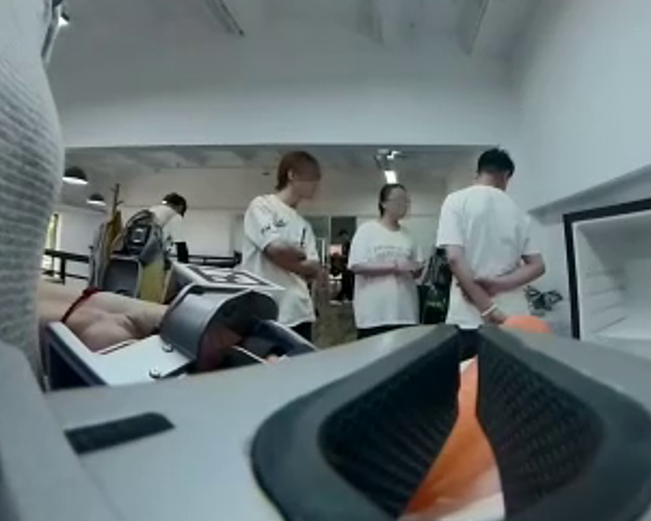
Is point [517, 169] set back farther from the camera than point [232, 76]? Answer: no
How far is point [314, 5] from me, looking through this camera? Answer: Around 2.44 meters.
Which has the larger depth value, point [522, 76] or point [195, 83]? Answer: Point [195, 83] is the farther one.
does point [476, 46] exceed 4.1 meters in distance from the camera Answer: no
